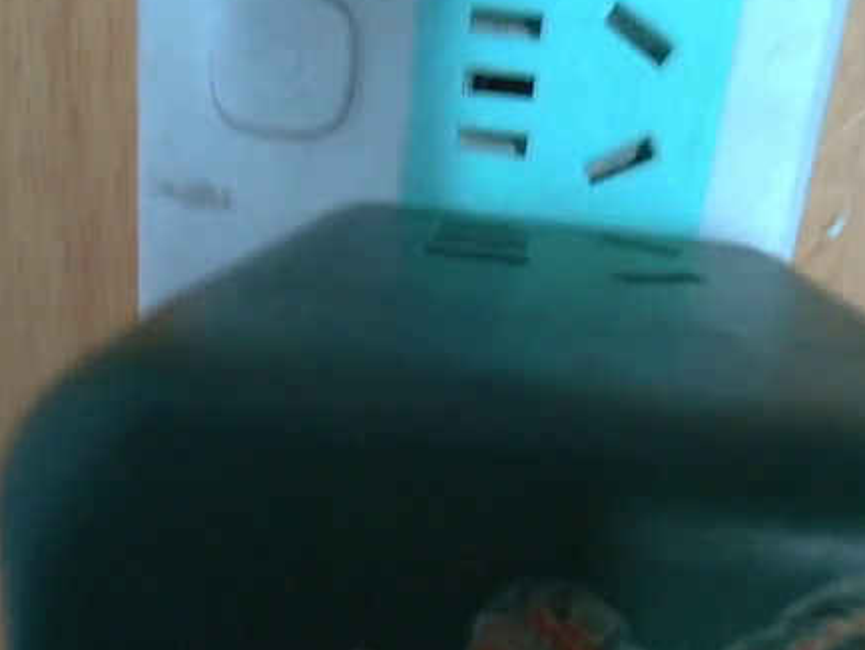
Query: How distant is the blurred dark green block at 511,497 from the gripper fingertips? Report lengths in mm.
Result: 57mm
